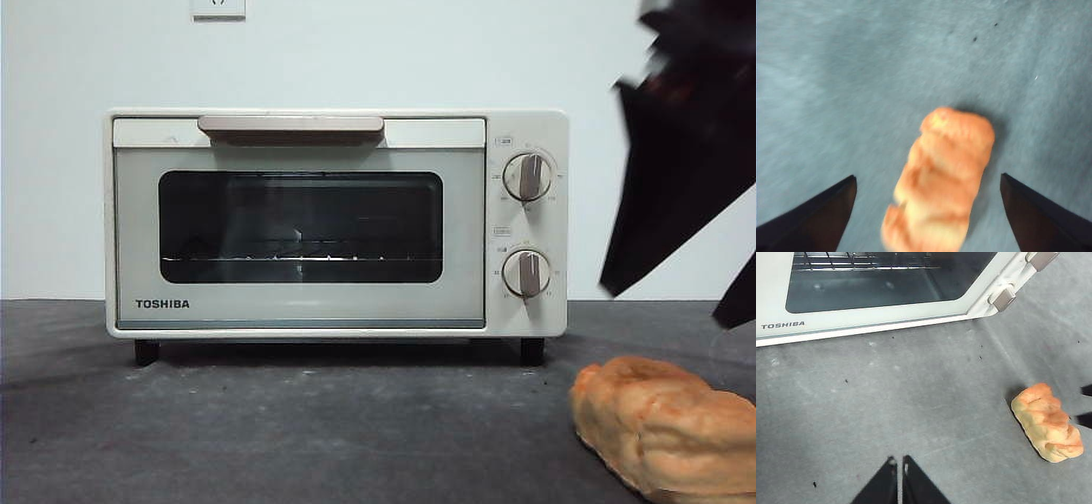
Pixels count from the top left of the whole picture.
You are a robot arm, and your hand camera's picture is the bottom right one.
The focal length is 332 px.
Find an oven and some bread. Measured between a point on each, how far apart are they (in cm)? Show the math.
Oven: at (880, 277), depth ~ 45.9 cm
Bread: at (1047, 421), depth ~ 43.3 cm
Gap in the image plane ~ 29.3 cm
Depth gap = 45.9 - 43.3 = 2.6 cm
Straight-line distance = sqrt(gap in the image plane**2 + depth gap**2) = sqrt(29.3**2 + 2.6**2) = 29.4 cm
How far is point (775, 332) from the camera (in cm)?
32.9
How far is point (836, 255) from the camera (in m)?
0.43
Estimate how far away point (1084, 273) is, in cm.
78.2
